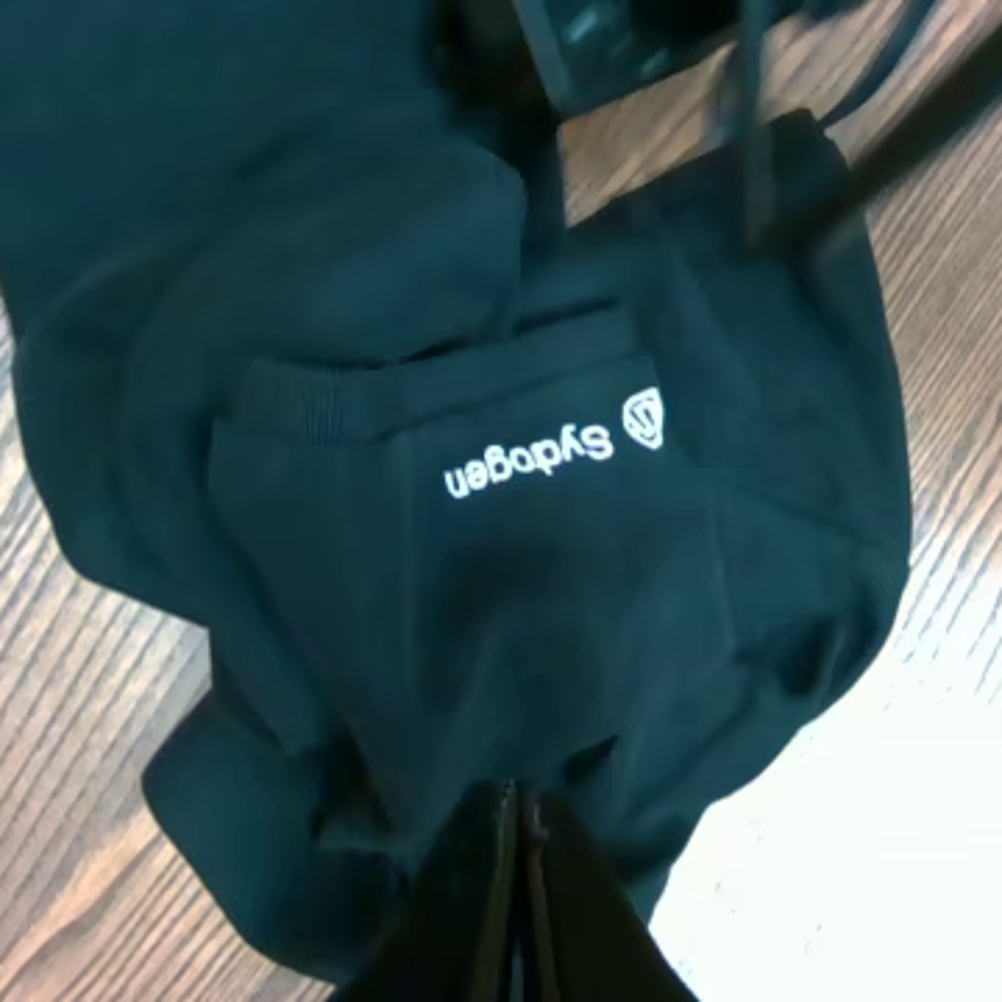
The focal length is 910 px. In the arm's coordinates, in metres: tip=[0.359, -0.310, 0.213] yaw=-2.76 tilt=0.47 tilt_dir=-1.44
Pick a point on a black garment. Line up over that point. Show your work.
Black garment: at (571, 622)
Where the gripper would land: (446, 623)
Gap right in the picture ≈ 0.037 m
Gap up in the picture ≈ 0.000 m
Picture right, in the arm's axes = (cos(yaw), sin(yaw)) = (cos(-2.76), sin(-2.76)) = (-0.928, -0.372)
Picture up, in the arm's axes = (-sin(yaw), cos(yaw)) = (0.372, -0.928)
Move = gap right × picture right + gap up × picture up = 0.037 × (-0.928, -0.372) + 0.000 × (0.372, -0.928) = (-0.034, -0.014) m
Goal = tip + move = (0.359, -0.310) + (-0.034, -0.014) = (0.325, -0.324) m
Distance to move = √((-0.034)² + (-0.014)²) = 0.037 m
Already lined up (within 0.02 m)? 0.037 ≥ 0.02, so no
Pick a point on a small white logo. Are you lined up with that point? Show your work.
Small white logo: at (641, 432)
Where the gripper would land: (446, 623)
Gap right in the picture ≈ 0.059 m
Gap up in the picture ≈ 0.056 m
Picture right, in the arm's axes = (cos(yaw), sin(yaw)) = (cos(-2.76), sin(-2.76)) = (-0.928, -0.372)
Picture up, in the arm's axes = (-sin(yaw), cos(yaw)) = (0.372, -0.928)
Move = gap right × picture right + gap up × picture up = 0.059 × (-0.928, -0.372) + 0.056 × (0.372, -0.928) = (-0.034, -0.074) m
Goal = tip + move = (0.359, -0.310) + (-0.034, -0.074) = (0.325, -0.384) m
Distance to move = √((-0.034)² + (-0.074)²) = 0.081 m
Lined up (within 0.02 m)? 0.081 ≥ 0.02, so no
